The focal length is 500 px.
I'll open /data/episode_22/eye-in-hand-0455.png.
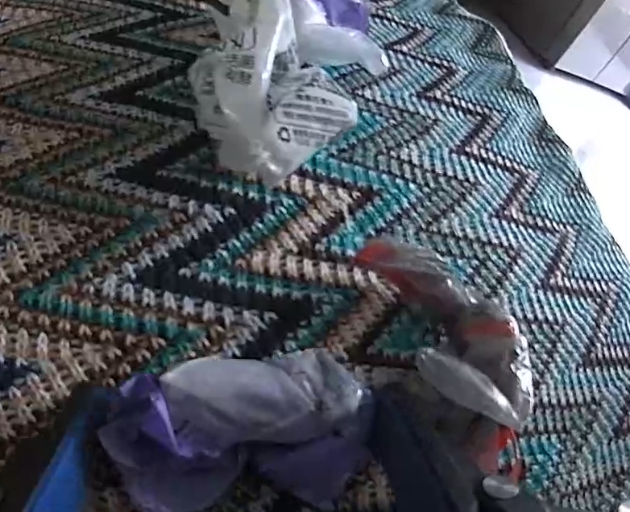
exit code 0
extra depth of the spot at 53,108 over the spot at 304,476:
1.8 inches
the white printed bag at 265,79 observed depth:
5.9 inches
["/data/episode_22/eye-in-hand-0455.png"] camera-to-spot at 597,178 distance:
59.3 inches
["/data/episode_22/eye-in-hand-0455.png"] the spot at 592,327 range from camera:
8.5 inches
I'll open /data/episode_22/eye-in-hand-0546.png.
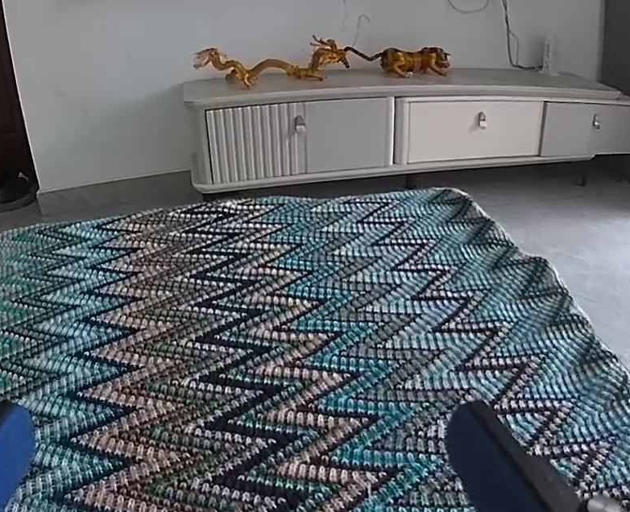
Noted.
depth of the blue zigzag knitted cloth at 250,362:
12.8 inches
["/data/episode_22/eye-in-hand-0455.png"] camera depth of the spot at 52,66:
6.6 inches
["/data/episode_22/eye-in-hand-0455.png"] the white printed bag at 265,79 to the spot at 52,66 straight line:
3.6 inches
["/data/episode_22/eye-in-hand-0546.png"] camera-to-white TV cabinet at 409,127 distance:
60.5 inches
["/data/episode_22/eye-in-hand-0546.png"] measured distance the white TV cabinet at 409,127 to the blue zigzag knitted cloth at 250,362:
53.2 inches
